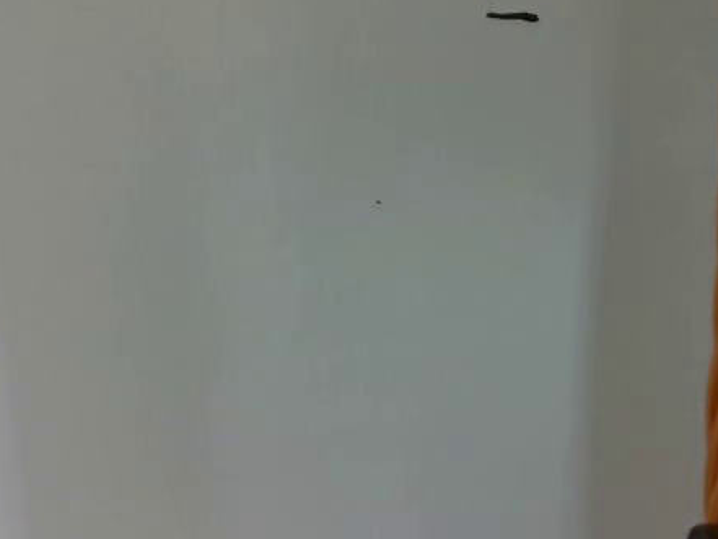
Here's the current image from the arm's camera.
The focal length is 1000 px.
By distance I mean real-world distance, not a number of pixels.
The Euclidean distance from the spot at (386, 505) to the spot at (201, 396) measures 6.3cm.
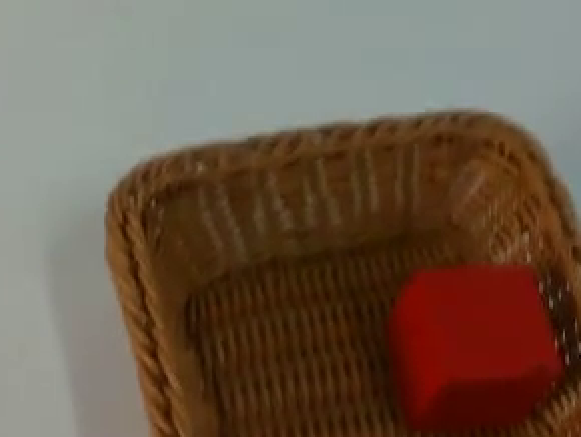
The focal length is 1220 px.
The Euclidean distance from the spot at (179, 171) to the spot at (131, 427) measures 10.6cm.
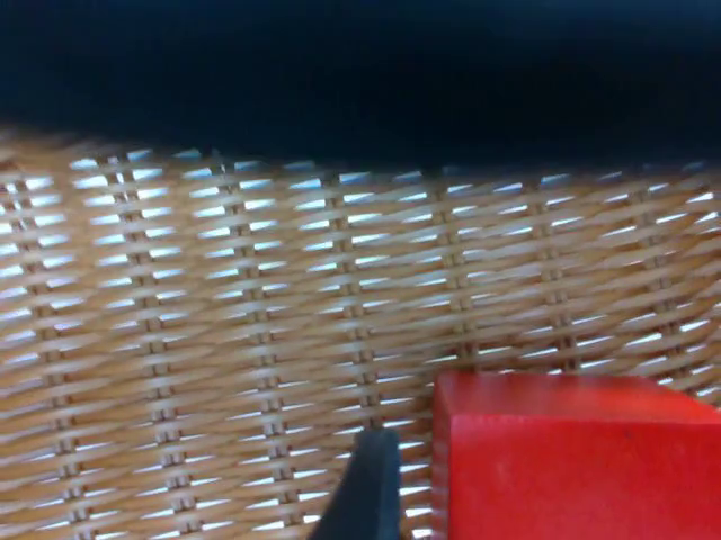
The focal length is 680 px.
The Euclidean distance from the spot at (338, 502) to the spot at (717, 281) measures 10.1cm.
